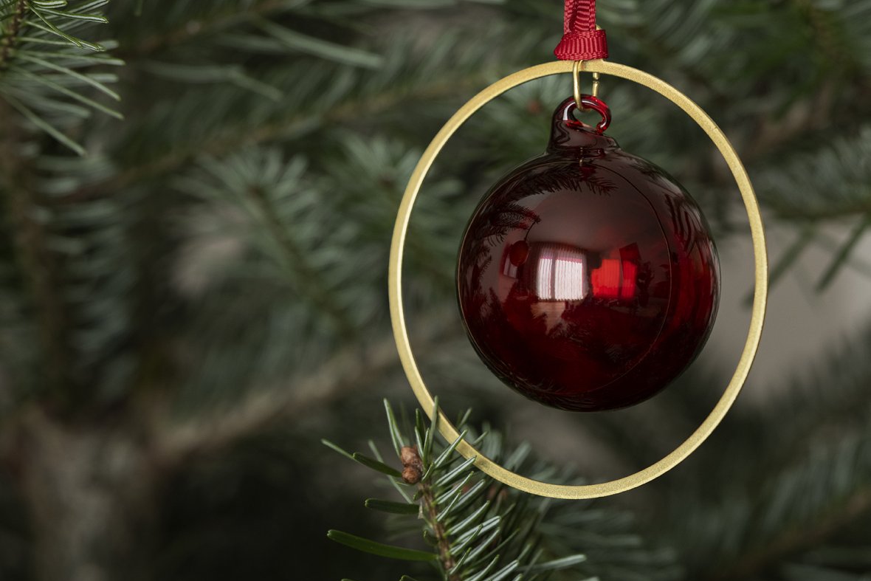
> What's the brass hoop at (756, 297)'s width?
About 0.102m
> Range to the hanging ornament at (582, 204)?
About 0.415m
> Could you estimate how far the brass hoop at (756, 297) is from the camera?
About 0.430m
